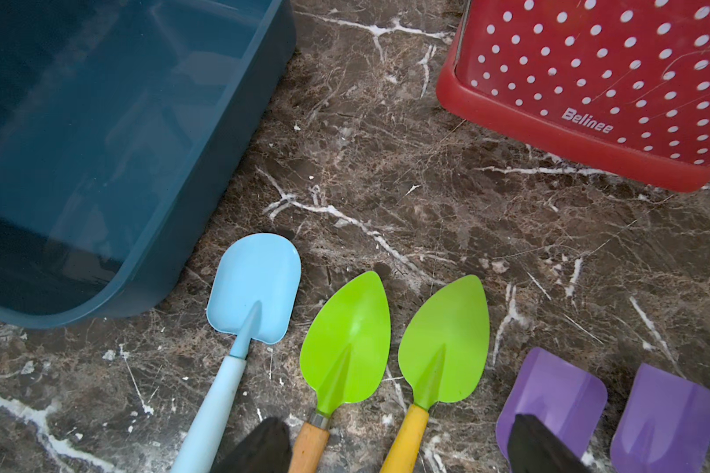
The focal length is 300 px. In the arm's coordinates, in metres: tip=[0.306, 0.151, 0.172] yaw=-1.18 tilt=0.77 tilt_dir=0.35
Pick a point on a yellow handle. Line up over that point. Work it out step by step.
Yellow handle: pixel (398, 471)
Going straight down, the gripper lands at: (393, 387)
Error right in the picture ≈ 0.004 m
Error up in the picture ≈ -0.051 m
Picture right, in the arm's axes = (cos(yaw), sin(yaw)) = (cos(-1.18), sin(-1.18)) = (0.381, -0.925)
Picture up, in the arm's axes = (-sin(yaw), cos(yaw)) = (0.925, 0.381)
Move = error right × picture right + error up × picture up = 0.004 × (0.381, -0.925) + (-0.051) × (0.925, 0.381) = (-0.046, -0.023) m
Target = tip + move = (0.306, 0.151) + (-0.046, -0.023) = (0.260, 0.128) m
Distance to move = √((-0.046)² + (-0.023)²) = 0.051 m
Lined up before moving (within 0.02 m)? 0.051 ≥ 0.02, so no
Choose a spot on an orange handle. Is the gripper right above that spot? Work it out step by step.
Orange handle: pixel (346, 338)
Going straight down, the gripper lands at: (393, 387)
Error right in the picture ≈ -0.042 m
Error up in the picture ≈ 0.038 m
Picture right, in the arm's axes = (cos(yaw), sin(yaw)) = (cos(-1.18), sin(-1.18)) = (0.381, -0.925)
Picture up, in the arm's axes = (-sin(yaw), cos(yaw)) = (0.925, 0.381)
Move = error right × picture right + error up × picture up = -0.042 × (0.381, -0.925) + 0.038 × (0.925, 0.381) = (0.019, 0.053) m
Target = tip + move = (0.306, 0.151) + (0.019, 0.053) = (0.325, 0.204) m
Distance to move = √(0.019² + 0.053²) = 0.056 m
Lined up (within 0.02 m)? 0.056 ≥ 0.02, so no
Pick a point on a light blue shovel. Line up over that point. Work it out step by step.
Light blue shovel: pixel (253, 288)
Going straight down, the gripper lands at: (393, 387)
Error right in the picture ≈ -0.126 m
Error up in the picture ≈ 0.077 m
Picture right, in the arm's axes = (cos(yaw), sin(yaw)) = (cos(-1.18), sin(-1.18)) = (0.381, -0.925)
Picture up, in the arm's axes = (-sin(yaw), cos(yaw)) = (0.925, 0.381)
Move = error right × picture right + error up × picture up = -0.126 × (0.381, -0.925) + 0.077 × (0.925, 0.381) = (0.023, 0.146) m
Target = tip + move = (0.306, 0.151) + (0.023, 0.146) = (0.329, 0.297) m
Distance to move = √(0.023² + 0.146²) = 0.148 m
Lined up before moving (within 0.02 m)? 0.148 ≥ 0.02, so no
